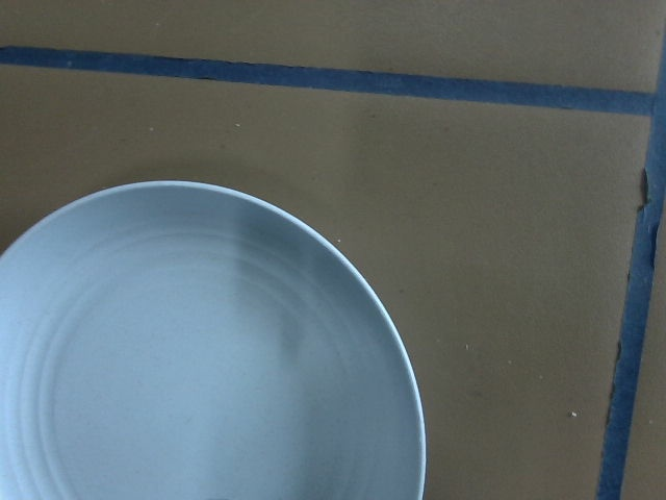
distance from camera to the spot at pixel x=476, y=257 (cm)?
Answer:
About 22.0 centimetres
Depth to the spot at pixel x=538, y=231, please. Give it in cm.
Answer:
About 21.6 centimetres
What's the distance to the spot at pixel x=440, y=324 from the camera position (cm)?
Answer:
About 22.2 centimetres
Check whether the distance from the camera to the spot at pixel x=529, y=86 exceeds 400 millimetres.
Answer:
No
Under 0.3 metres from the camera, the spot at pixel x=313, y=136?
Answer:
Yes
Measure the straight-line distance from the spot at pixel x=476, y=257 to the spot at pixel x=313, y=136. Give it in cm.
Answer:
About 9.5 centimetres
